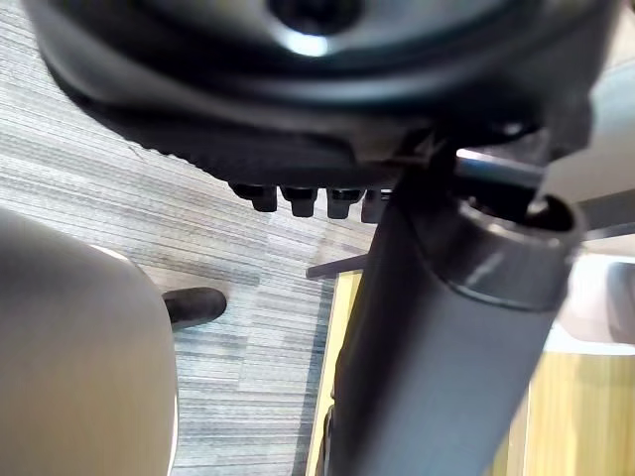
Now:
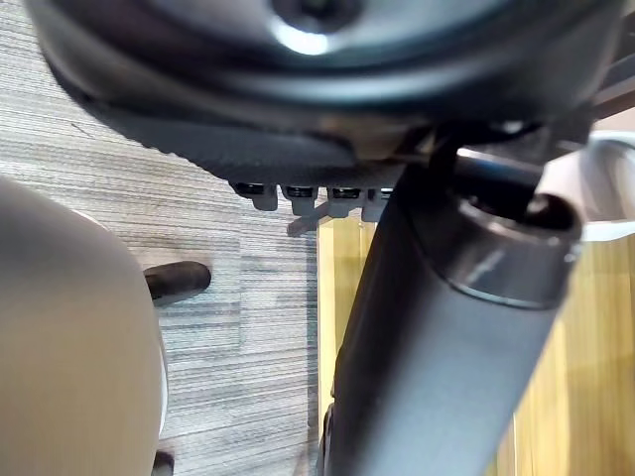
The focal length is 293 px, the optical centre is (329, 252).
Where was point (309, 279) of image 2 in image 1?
[318, 323]
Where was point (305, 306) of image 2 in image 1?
[310, 351]
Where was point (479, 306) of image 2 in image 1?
moved
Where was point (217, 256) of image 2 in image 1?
[236, 288]
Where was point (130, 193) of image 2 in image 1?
[168, 218]
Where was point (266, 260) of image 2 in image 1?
[281, 299]
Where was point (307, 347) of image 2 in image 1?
[304, 394]
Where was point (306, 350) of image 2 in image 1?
[303, 397]
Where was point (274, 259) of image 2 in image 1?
[288, 299]
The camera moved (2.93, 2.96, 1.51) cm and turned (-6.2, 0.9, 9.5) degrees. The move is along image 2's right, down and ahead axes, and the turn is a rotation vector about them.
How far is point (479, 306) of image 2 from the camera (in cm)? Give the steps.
Same point in image 1: it moved, so can't triangulate
Estimated depth ~ 4.1 cm
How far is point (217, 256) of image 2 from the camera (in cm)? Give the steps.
Same point in image 1: (236, 288)
Lens distortion: small
With the camera's turn undone = (236, 288) rotated by (6.2, -0.9, -9.5) degrees = (236, 271)
Shift in x = 236 - 217 = 19 px
Pixels from centre = 236 - 329 = -93 px
Depth = (focal length * move right - pixels from centre * move ahead) / shift = (293 * 2.93 - (-93) * 1.51) / 19 = (858.49 - (-140.43)) / 19 = 998.92 / 19 = 52.6 cm
